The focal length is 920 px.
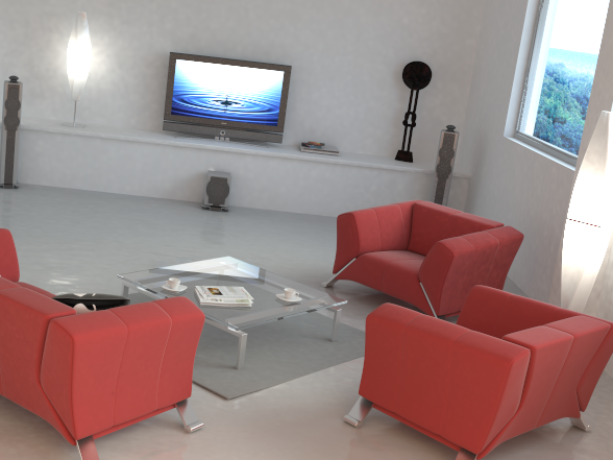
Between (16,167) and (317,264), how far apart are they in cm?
354

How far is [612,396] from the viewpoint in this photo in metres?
6.17

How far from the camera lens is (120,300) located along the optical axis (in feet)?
14.9

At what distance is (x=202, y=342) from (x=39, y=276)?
65.0 inches

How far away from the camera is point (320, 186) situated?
10245 millimetres

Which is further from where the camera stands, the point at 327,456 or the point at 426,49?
the point at 426,49

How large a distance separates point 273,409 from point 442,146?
531cm

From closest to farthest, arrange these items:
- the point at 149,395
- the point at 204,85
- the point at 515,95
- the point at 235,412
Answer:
1. the point at 149,395
2. the point at 235,412
3. the point at 515,95
4. the point at 204,85

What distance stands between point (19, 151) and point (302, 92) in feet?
10.6

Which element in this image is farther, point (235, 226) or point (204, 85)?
point (204, 85)

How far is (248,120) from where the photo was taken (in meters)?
10.4

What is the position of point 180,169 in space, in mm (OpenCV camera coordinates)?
(-1379, -664, 10064)

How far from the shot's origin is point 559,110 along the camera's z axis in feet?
27.3

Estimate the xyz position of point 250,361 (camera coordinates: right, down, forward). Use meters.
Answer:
(-0.35, 0.83, 5.84)

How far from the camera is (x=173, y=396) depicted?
477 cm

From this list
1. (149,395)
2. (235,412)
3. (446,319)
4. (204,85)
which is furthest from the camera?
(204,85)

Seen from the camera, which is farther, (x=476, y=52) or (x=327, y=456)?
(x=476, y=52)

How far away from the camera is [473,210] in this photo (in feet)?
33.1

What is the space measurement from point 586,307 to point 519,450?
6.50ft

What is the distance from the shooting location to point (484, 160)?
390 inches

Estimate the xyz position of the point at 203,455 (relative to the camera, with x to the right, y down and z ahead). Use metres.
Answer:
(-0.51, 1.12, 4.59)

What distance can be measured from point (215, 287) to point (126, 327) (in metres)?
1.91

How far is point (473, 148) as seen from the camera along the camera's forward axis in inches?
407
